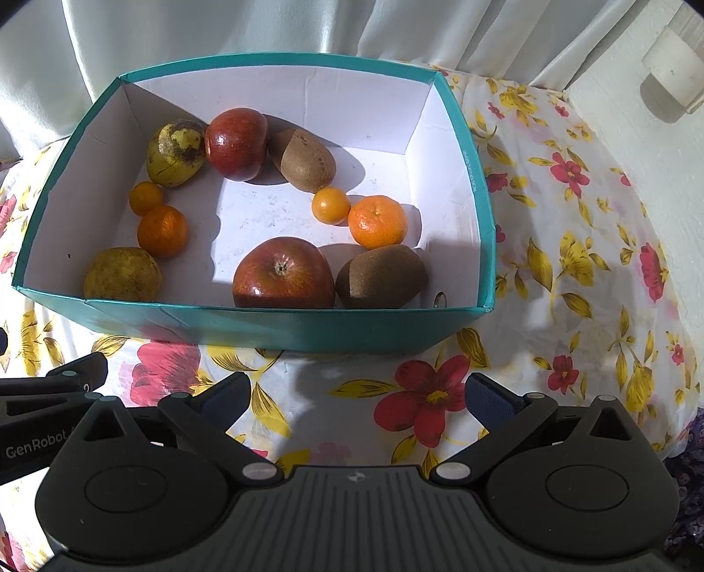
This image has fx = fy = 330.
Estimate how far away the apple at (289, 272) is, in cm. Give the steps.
Real size ~ 6.2 cm
Opposite edges: (235, 271), (331, 273)
Apparent size = sqrt((331 - 235)**2 + (273 - 271)**2) = 96 px
Distance from the camera = focal length * real size / apparent size = 330 * 6.2 / 96 = 21.3 cm
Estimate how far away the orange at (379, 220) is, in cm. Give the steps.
Real size ~ 4.4 cm
Opposite edges: (349, 227), (405, 215)
Apparent size = sqrt((405 - 349)**2 + (227 - 215)**2) = 57 px
Distance from the camera = focal length * real size / apparent size = 330 * 4.4 / 57 = 25.5 cm
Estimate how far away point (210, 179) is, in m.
0.269
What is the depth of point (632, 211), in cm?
34.2
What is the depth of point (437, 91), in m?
0.215
